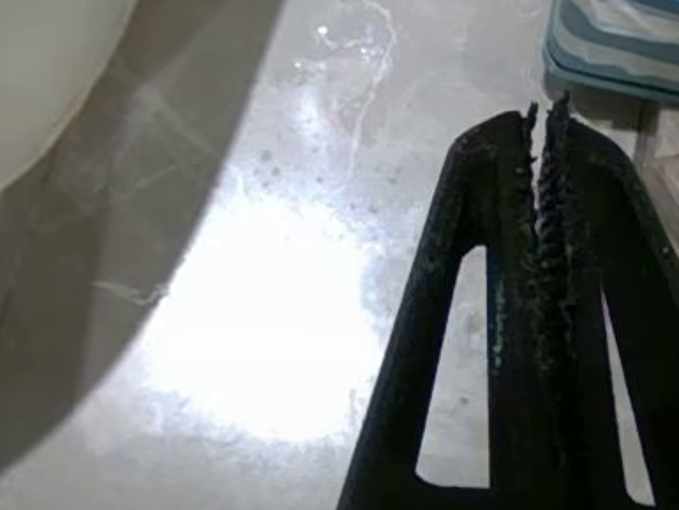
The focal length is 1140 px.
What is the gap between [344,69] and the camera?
2.252ft

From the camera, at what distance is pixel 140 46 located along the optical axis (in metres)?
0.691

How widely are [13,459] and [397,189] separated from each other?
266 mm

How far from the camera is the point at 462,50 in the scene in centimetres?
69.1

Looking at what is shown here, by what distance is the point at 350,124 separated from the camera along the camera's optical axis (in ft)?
2.236

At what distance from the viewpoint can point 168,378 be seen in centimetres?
65.9

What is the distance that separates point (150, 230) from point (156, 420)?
11.0cm

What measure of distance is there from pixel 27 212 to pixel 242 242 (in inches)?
5.01

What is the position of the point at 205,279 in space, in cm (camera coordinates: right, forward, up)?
(-7.7, 66.8, -1.4)

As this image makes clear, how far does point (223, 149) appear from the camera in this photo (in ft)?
2.232

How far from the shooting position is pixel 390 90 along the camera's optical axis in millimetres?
685

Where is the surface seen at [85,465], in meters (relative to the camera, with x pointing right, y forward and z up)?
(-0.142, 0.652, -0.117)

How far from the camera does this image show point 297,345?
661 mm

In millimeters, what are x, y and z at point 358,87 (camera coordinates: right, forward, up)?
(12, 685, 101)

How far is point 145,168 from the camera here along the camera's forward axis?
680 mm

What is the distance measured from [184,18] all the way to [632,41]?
0.911 feet
